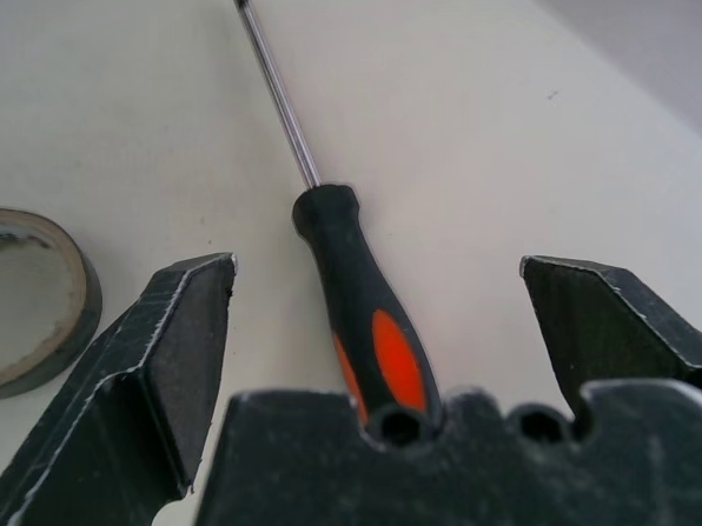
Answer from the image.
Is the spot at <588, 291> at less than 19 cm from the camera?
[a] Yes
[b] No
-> a
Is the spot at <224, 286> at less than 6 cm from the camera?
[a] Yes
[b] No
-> b
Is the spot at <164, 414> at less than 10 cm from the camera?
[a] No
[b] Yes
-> b
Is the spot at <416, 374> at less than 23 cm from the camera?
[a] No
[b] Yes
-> b
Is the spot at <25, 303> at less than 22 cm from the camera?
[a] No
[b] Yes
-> b
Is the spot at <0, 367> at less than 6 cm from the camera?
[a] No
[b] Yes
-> a
